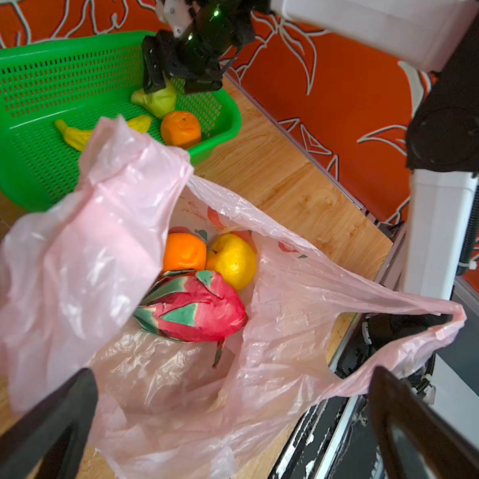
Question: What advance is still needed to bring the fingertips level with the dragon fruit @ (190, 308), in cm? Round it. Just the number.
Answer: 19

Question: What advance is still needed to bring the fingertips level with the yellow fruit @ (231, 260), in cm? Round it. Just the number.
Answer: 27

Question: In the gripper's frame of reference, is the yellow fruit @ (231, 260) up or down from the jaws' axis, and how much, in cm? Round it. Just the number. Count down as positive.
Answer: 13

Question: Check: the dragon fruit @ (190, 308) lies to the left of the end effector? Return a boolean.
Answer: true

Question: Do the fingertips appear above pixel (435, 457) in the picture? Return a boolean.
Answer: true

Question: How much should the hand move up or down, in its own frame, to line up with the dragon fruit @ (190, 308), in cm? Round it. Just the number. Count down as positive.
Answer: 14

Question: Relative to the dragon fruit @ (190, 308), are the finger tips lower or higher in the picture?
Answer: lower

